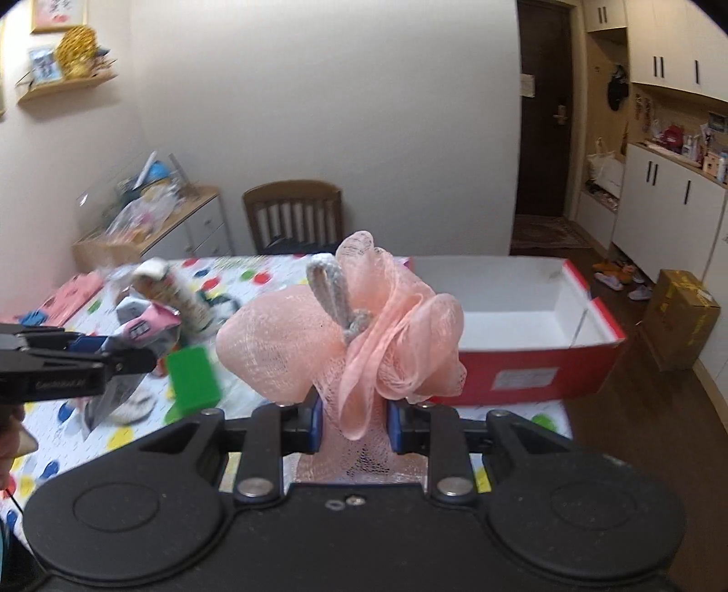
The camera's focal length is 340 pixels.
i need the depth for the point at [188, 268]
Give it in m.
about 0.765 m
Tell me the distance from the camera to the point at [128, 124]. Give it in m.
about 1.027 m
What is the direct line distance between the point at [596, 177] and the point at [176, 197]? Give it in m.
about 2.893 m
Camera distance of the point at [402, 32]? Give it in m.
about 0.891 m
